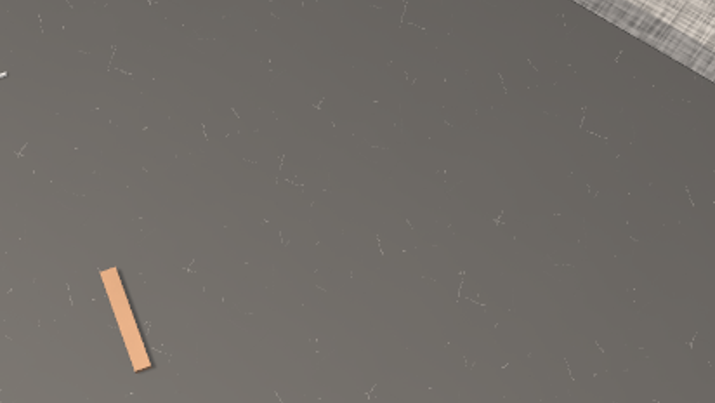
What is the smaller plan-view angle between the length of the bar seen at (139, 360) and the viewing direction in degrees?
21°
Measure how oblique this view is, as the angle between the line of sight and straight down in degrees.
23°
